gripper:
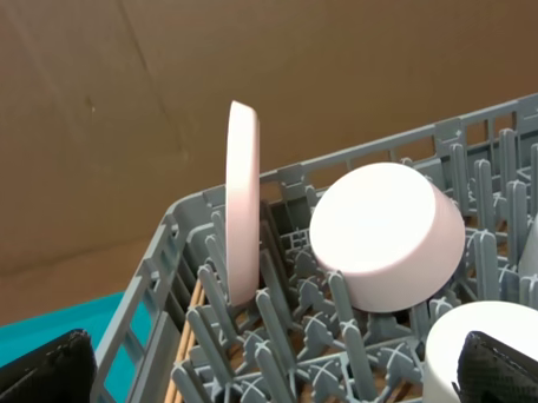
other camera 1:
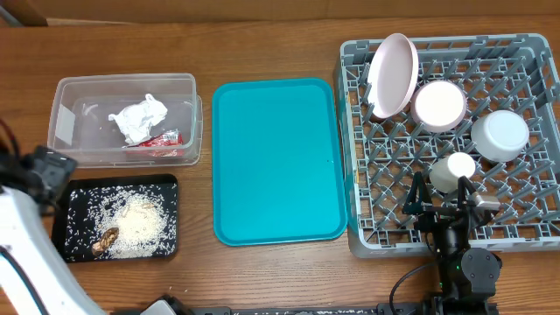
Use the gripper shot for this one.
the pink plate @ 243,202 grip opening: 2.3 cm
